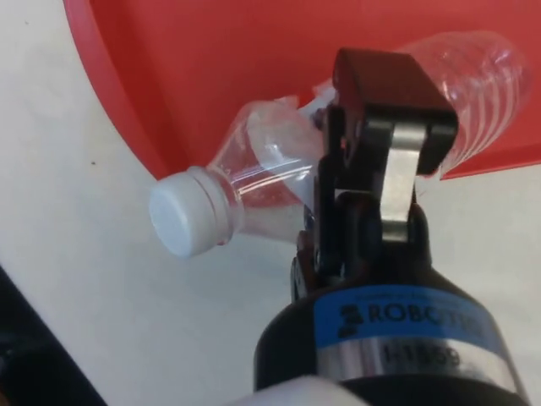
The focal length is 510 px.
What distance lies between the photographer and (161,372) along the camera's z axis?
58.4 cm

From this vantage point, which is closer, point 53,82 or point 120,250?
point 53,82

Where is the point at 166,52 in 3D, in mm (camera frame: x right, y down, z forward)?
(-76, -114, 371)

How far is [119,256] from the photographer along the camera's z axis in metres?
0.492

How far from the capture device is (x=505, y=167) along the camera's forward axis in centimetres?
37.5

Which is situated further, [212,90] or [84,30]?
[212,90]

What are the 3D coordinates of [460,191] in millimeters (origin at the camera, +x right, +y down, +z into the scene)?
(147, -16, 404)

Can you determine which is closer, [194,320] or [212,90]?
[212,90]

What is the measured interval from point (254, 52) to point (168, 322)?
30.1cm

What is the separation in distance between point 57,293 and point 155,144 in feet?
0.767

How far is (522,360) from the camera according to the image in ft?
1.629

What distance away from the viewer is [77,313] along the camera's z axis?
0.545 meters

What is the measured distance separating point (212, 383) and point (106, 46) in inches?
15.21

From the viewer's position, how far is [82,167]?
43.8 cm

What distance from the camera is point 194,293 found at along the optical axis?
1.662 feet

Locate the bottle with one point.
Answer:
(283, 179)

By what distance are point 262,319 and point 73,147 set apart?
239mm

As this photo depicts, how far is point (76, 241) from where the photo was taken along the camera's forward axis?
488 mm
